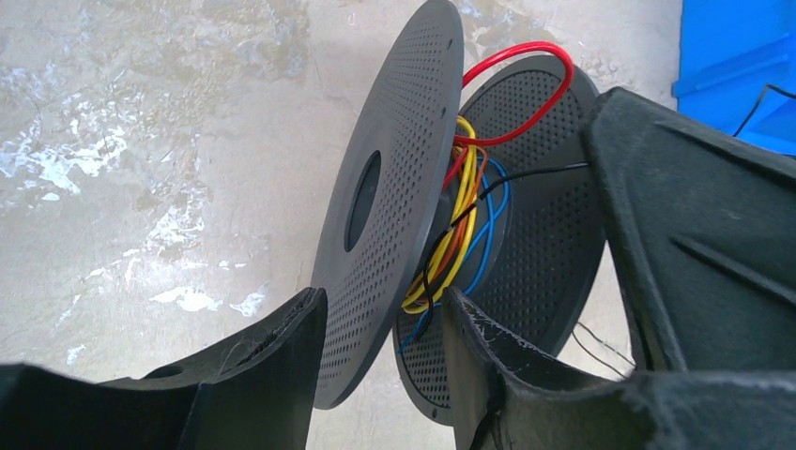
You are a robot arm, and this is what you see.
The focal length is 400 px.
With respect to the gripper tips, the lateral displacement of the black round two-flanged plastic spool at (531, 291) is 5.9 centimeters right.
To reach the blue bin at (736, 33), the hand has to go right.
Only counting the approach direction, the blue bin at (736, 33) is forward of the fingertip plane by 29.9 centimeters.
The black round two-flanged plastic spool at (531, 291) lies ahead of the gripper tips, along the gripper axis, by 0.9 centimeters.
